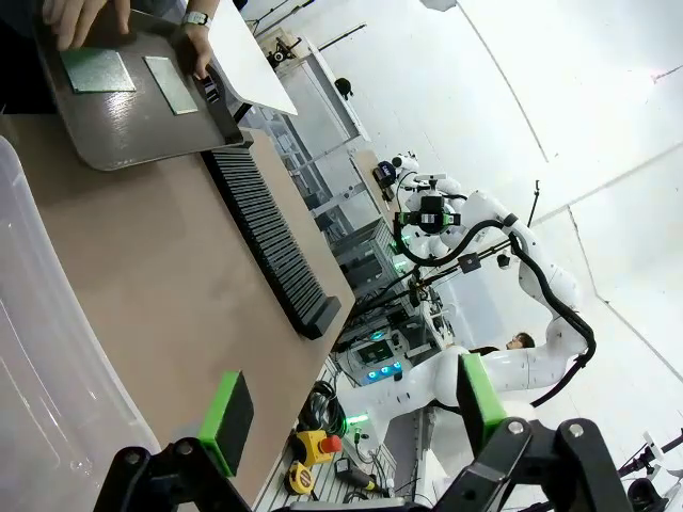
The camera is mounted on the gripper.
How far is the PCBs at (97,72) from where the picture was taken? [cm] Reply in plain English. The PCBs at (97,72) lies at roughly 44.3 cm from the camera.
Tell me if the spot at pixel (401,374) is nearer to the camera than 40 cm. Nope.
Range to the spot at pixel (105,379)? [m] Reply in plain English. From where the picture was taken, the spot at pixel (105,379) is about 0.260 m away.
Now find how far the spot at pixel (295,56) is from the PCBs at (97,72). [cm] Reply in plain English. The distance from the PCBs at (97,72) to the spot at pixel (295,56) is 317.5 cm.
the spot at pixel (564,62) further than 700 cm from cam Nope.
